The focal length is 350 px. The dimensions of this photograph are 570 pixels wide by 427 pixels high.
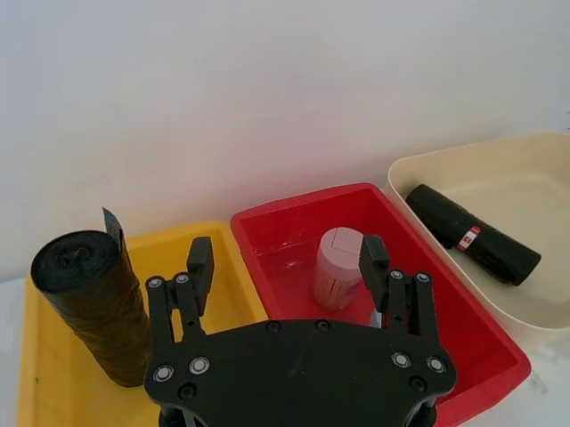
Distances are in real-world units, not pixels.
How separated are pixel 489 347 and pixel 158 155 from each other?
1.188ft

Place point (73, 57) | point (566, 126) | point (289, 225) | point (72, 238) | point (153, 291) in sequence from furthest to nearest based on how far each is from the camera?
1. point (566, 126)
2. point (289, 225)
3. point (73, 57)
4. point (72, 238)
5. point (153, 291)

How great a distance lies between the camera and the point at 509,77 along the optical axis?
19.27 inches

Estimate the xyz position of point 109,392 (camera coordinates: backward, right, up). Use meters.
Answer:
(-0.315, -0.158, -0.162)

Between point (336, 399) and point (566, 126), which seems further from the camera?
point (566, 126)

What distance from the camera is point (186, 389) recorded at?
0.096 meters

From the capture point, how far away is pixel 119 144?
0.333m

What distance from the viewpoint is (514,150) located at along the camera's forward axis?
0.542 metres

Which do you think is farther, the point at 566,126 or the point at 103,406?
the point at 566,126

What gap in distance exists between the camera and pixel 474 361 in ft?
1.073

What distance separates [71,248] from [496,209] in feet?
1.844

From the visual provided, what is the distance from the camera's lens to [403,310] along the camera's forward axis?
139 millimetres

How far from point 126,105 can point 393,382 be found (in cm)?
31.1

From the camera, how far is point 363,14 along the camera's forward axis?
1.129 ft

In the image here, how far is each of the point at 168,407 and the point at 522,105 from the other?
0.644m

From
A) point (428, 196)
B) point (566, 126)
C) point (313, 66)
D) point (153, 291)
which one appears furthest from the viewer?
point (566, 126)

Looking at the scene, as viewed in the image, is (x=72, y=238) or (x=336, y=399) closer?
(x=336, y=399)

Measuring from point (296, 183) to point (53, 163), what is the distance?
10.54 inches

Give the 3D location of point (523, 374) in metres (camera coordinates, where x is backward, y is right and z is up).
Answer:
(-0.286, 0.197, -0.132)

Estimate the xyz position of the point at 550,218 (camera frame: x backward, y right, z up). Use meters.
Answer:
(-0.525, 0.404, -0.005)

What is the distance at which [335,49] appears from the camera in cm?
35.6

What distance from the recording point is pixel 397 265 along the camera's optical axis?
1.326ft

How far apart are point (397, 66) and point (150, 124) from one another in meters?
0.281
